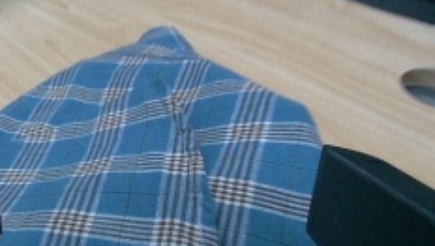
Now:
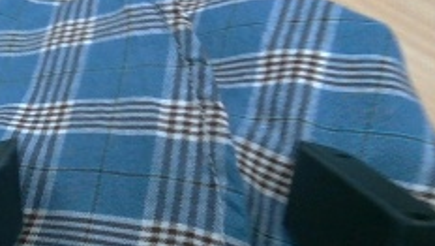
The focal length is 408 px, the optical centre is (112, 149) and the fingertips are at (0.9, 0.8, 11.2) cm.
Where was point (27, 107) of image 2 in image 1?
[84, 163]
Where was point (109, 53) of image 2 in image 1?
[136, 130]
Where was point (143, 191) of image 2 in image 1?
[154, 202]
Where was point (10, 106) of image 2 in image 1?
[74, 164]
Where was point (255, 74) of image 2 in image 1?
[226, 136]
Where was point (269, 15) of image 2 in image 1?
[235, 103]
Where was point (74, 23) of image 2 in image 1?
[113, 114]
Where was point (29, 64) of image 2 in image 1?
[85, 141]
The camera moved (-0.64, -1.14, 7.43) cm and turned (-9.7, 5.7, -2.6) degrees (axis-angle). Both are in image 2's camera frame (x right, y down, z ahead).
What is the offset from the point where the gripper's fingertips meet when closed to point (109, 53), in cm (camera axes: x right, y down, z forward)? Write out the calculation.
In image 1: (136, 130)
Lens distortion: small
With the camera's turn undone = (136, 130) rotated by (9.7, -5.7, 2.6) degrees = (98, 60)
Shift in x = 98 − 109 = -11 px
Pixels from centre = 98 − 112 = -14 px
Depth = (focal length × move right − pixels from centre × move ahead) / shift = (408 × (-0.64) − (-14) × 7.43) / (-11) = (-261.12 − (-104.02)) / (-11) = -157.1 / (-11) = 14.3 cm
Right of the camera = (x − centre x) × depth / focal length = (109 − 112) × 14.3 / 408 = -0.1 cm
Down from the camera = (y − centre y) × depth / focal length = (53 − 149) × 14.3 / 408 = -3.4 cm
From the fingertips = (right, down, depth) − fingertips = (-0.1, -3.4, 14.3) − (0.9, 0.8, 11.2) = (-1.0, -4.2, 3.1) cm
Between the fingers? no
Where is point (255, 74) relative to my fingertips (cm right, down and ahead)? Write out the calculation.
In image 1: (226, 136)
Lens distortion: small
With the camera's turn undone = (226, 136) rotated by (9.7, -5.7, 2.6) degrees = (187, 71)
Shift in x = 187 − 255 = -68 px
Pixels from centre = 187 − 112 = 75 px
Depth = (focal length × move right − pixels from centre × move ahead) / shift = (408 × (-0.64) − 75 × 7.43) / (-68) = (-261.12 − 557.25) / (-68) = -818.37 / (-68) = 12.0 cm
Right of the camera = (x − centre x) × depth / focal length = (255 − 112) × 12.0 / 408 = 4.2 cm
Down from the camera = (y − centre y) × depth / focal length = (74 − 149) × 12.0 / 408 = -2.2 cm
From the fingertips = (right, down, depth) − fingertips = (4.2, -2.2, 12.0) − (0.9, 0.8, 11.2) = (3.3, -3.0, 0.8) cm
Between the fingers? no
